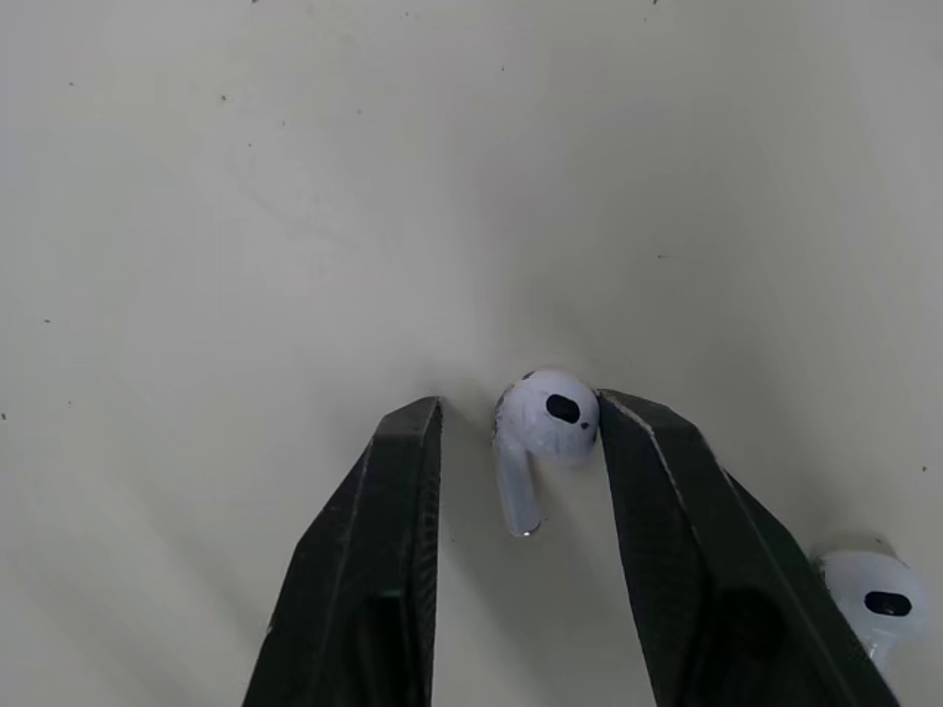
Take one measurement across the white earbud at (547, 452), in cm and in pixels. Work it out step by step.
Real size ≈ 1.7 cm
Edges: (495, 452), (591, 452)
Apparent size = 591 - 495 = 96 px
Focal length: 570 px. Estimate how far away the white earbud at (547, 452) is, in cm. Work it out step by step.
Depth = focal length * real size / apparent size = 570 * 1.7 / 96 = 10.1 cm
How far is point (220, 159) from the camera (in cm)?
9.7
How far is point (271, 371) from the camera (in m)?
0.10
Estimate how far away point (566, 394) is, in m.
0.10
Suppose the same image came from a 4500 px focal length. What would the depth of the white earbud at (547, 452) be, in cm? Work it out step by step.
Depth = focal length * real size / apparent size = 4500 * 1.7 / 96 = 79.7 cm
